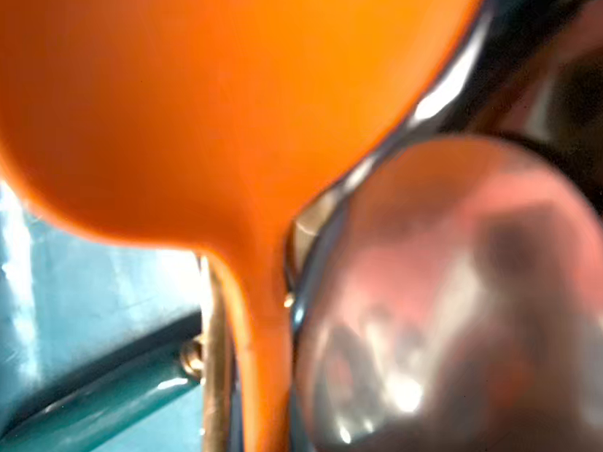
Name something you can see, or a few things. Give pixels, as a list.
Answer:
- metal spoon [463, 362]

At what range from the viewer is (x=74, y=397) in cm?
12.6

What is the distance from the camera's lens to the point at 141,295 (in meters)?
0.108

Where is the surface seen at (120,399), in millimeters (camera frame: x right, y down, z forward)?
(-45, 40, 117)

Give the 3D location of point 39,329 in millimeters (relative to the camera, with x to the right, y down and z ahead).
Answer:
(-67, 25, 122)

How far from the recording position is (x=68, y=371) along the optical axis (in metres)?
0.126

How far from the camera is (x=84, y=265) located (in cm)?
10.8

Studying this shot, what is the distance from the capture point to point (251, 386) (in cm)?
8.2

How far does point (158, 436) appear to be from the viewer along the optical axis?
0.128m

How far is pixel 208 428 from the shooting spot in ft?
0.372

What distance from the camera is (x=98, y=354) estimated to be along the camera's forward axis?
12.1 cm
